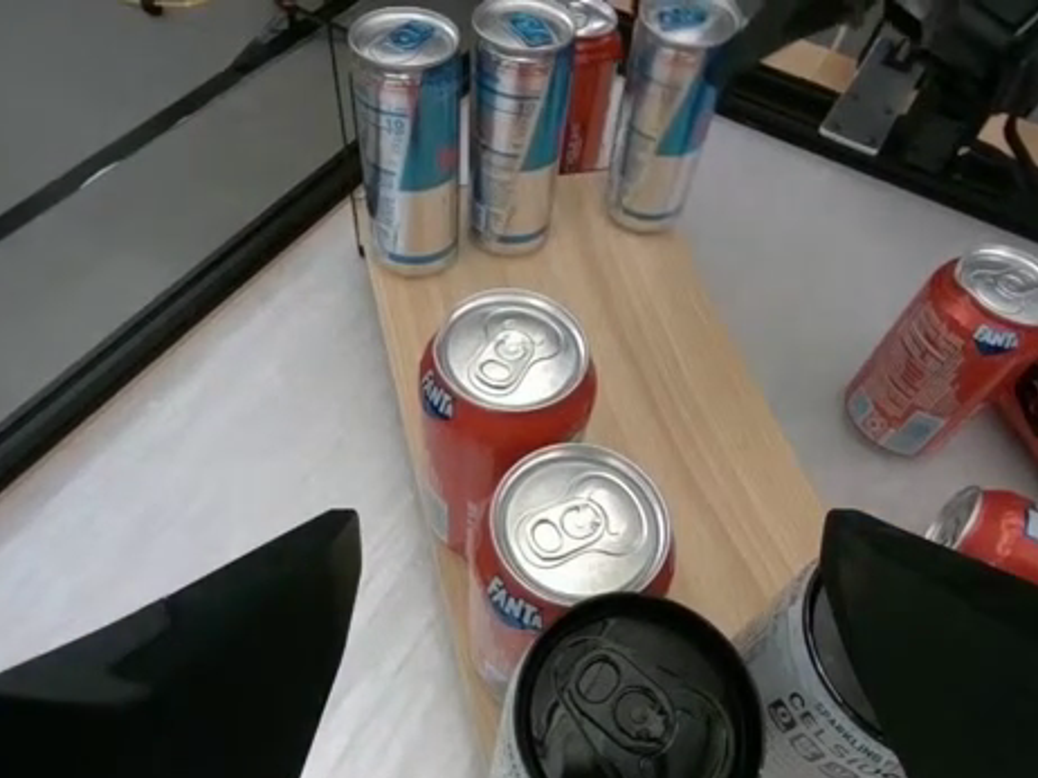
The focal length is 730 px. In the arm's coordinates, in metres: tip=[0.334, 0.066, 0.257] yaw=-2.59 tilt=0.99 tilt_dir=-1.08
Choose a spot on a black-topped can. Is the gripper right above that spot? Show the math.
Black-topped can: at (630, 702)
Going straight down, the gripper lands at: (537, 669)
Gap right in the image ≈ 0.021 m
Gap up in the image ≈ -0.007 m
Image right, in the arm's axes = (cos(yaw), sin(yaw)) = (cos(-2.59), sin(-2.59)) = (-0.852, -0.524)
Image up, in the arm's axes = (-sin(yaw), cos(yaw)) = (0.524, -0.852)
Move = gap right × image right + gap up × image up = 0.021 × (-0.852, -0.524) + (-0.007) × (0.524, -0.852) = (-0.022, -0.005) m
Goal = tip + move = (0.334, 0.066) + (-0.022, -0.005) = (0.312, 0.061) m
Length of the move = √((-0.022)² + (-0.005)²) = 0.023 m
Lined up (within 0.02 m)? 0.023 ≥ 0.02, so no
